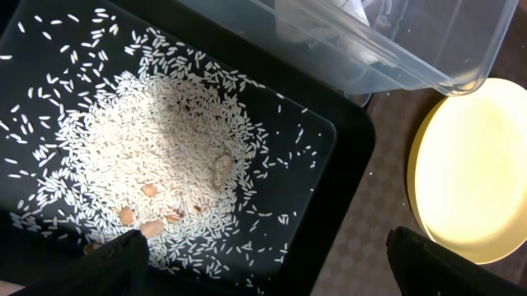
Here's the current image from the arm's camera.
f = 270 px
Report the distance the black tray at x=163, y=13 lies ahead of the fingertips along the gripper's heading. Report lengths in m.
0.133
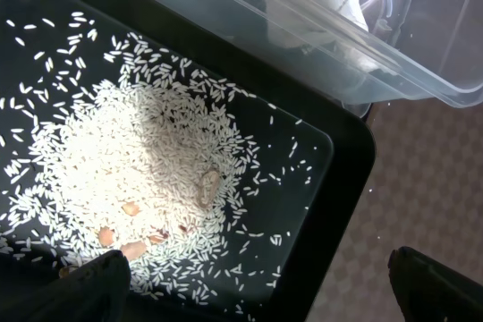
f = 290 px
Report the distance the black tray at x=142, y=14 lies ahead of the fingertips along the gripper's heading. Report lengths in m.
0.132
